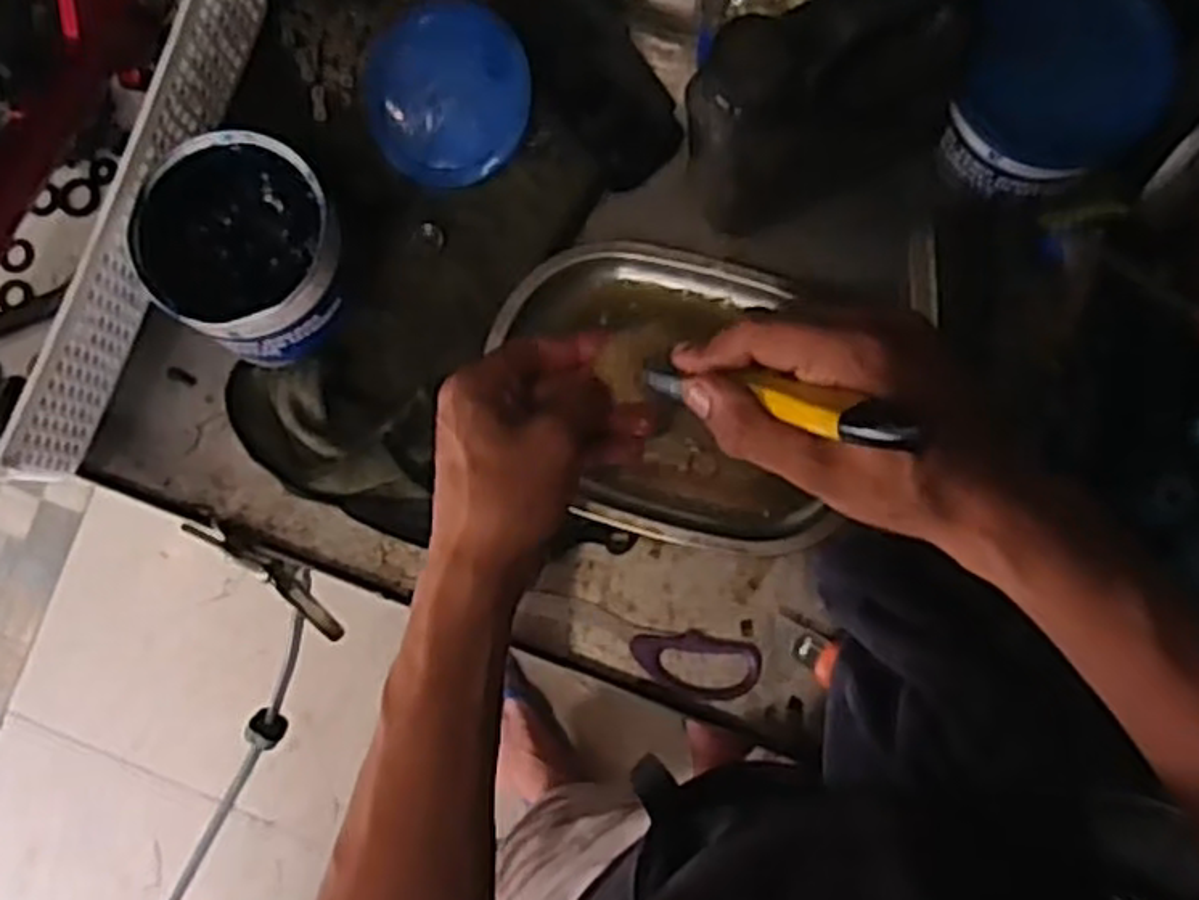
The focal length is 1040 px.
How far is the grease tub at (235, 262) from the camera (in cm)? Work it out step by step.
Edges: (243, 129), (245, 361)
Physical span parallel to the image plane ~ 12.6 cm
Span in the image = sqrt((245 - 243)**2 + (361 - 129)**2) = 232 px
Depth = focal length * physical span / span in the image = 1040 * 12.6 / 232 = 56.5 cm
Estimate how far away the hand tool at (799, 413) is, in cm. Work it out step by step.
Edges: (646, 370), (922, 437)
Physical span parallel to the image plane ~ 11.6 cm
Span in the image = sqrt((922 - 646)**2 + (437 - 370)**2) = 284 px
Depth = focal length * physical span / span in the image = 1040 * 11.6 / 284 = 42.5 cm
